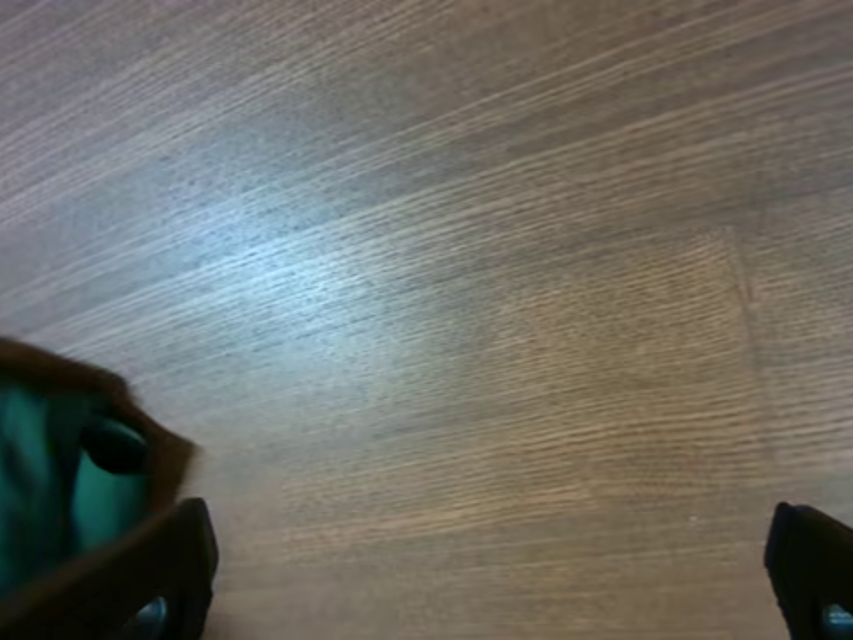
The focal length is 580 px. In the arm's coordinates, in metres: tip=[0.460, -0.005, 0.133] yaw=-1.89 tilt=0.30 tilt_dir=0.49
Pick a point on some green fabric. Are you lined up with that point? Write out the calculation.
Green fabric: at (41, 461)
Where the gripper would land: (583, 328)
Offset right in the image ≈ -0.274 m
Offset up in the image ≈ -0.084 m
Image right, in the arm's axes = (cos(yaw), sin(yaw)) = (cos(-1.89), sin(-1.89)) = (-0.314, -0.949)
Image up, in the arm's axes = (-sin(yaw), cos(yaw)) = (0.949, -0.314)
Move = offset right × image right + offset up × image up = -0.274 × (-0.314, -0.949) + (-0.084) × (0.949, -0.314) = (0.006, 0.286) m
Target = tip + move = (0.460, -0.005) + (0.006, 0.286) = (0.466, 0.281) m
Distance to move = √(0.006² + 0.286²) = 0.286 m
Lined up (within 0.02 m)? 0.286 ≥ 0.02, so no
